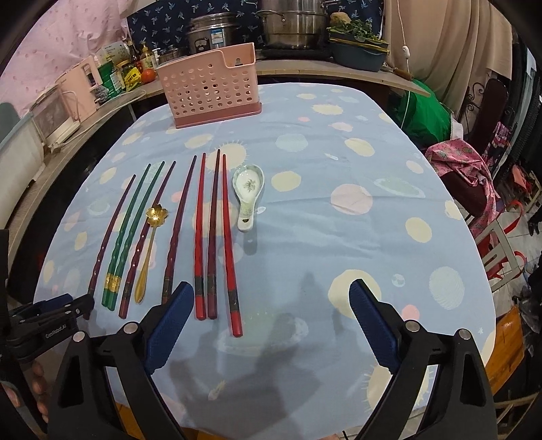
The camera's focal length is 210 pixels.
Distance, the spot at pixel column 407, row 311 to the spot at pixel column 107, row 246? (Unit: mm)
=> approximately 342 millimetres
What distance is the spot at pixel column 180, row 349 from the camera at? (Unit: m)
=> approximately 0.143 metres
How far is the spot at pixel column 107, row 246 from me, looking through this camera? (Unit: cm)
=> approximately 21.0 centimetres
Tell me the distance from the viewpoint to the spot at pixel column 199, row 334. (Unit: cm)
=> approximately 15.1 centimetres
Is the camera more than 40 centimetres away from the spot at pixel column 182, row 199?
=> nope
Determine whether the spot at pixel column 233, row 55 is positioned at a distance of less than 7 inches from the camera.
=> nope
